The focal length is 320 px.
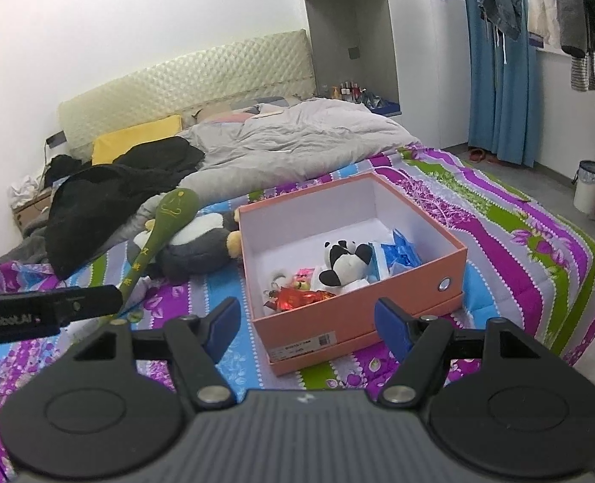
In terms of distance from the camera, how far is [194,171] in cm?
105.2

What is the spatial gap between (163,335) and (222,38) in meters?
2.247

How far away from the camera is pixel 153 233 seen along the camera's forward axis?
62.7cm

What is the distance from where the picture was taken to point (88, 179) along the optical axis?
813 millimetres

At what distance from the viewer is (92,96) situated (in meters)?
1.624

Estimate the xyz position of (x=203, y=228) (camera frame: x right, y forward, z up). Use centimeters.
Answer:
(-19.4, 63.5, 2.7)

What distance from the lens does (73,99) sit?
1.588 metres

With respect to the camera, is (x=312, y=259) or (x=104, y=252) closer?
(x=312, y=259)

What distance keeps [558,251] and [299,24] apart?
7.083 ft

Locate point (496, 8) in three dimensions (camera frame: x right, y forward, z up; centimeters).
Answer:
(86.6, 88.6, 101.2)

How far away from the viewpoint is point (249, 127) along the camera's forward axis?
4.313 feet

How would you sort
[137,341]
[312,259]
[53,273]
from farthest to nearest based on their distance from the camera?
[53,273] > [312,259] > [137,341]

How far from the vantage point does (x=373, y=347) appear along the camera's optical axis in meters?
0.435

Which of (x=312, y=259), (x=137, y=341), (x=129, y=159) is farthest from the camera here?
(x=129, y=159)

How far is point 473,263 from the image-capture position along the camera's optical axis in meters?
0.512

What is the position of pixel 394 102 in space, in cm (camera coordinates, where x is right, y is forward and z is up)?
(65.5, 194.0, 94.9)

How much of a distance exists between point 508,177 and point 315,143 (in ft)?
5.323

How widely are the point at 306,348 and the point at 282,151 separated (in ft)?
2.633

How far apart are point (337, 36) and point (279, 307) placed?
2.164 m

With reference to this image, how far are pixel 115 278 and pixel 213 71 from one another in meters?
1.643

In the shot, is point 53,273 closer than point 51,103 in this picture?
Yes

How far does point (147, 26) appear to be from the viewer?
5.180 ft

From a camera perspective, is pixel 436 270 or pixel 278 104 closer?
pixel 436 270
